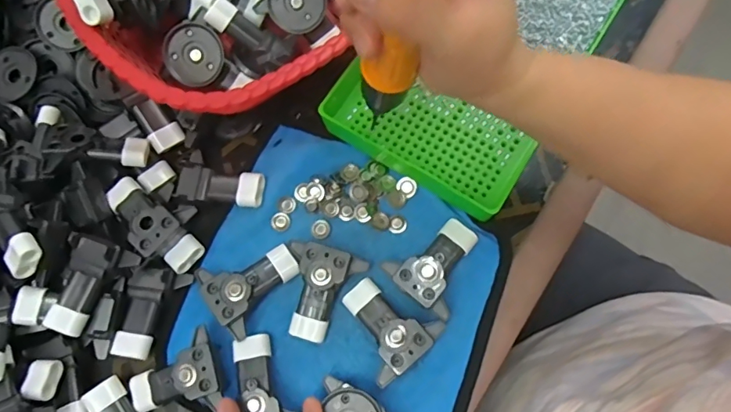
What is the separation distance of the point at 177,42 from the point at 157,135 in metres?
0.073

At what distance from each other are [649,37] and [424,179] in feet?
0.721

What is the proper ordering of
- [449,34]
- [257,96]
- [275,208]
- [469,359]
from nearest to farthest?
[449,34] → [257,96] → [469,359] → [275,208]

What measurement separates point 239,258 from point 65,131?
153mm

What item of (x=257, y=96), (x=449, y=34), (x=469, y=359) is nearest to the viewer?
(x=449, y=34)

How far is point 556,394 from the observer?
32.9 cm

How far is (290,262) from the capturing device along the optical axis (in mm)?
353

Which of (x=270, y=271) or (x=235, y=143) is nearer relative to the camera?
(x=270, y=271)

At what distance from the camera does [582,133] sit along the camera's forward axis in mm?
254

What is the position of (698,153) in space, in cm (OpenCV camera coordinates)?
(17.3, -2.7, 25.6)

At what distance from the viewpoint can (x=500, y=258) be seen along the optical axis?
354 mm

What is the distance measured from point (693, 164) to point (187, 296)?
331 millimetres

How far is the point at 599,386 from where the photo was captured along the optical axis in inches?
12.54

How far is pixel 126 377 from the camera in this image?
34.8 centimetres

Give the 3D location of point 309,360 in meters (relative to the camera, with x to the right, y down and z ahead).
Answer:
(-0.039, 0.108, 0.345)

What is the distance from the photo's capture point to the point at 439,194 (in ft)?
1.204

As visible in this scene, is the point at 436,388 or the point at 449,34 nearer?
the point at 449,34

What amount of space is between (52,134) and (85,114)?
38mm

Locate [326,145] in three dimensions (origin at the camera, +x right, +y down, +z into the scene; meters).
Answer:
(-0.030, -0.047, 0.386)

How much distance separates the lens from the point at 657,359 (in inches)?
12.64

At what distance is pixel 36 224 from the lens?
325 mm

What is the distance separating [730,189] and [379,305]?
8.43 inches
